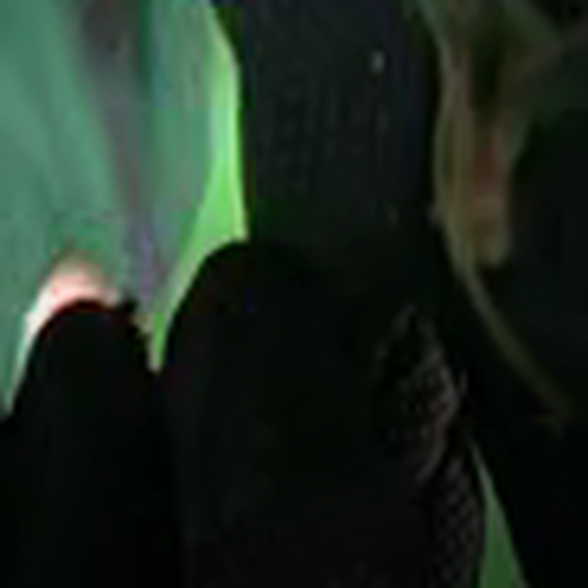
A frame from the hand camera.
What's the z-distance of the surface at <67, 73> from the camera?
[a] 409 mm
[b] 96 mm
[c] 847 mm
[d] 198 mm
[c]
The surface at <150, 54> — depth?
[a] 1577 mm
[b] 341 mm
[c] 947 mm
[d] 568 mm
[c]
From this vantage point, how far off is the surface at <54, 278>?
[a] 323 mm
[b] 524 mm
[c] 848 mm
[c]
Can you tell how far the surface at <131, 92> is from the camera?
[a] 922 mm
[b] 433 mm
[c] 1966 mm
[a]
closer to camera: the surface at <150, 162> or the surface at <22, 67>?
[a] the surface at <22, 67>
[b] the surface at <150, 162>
[a]
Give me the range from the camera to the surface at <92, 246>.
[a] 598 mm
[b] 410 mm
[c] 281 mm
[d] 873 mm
[d]
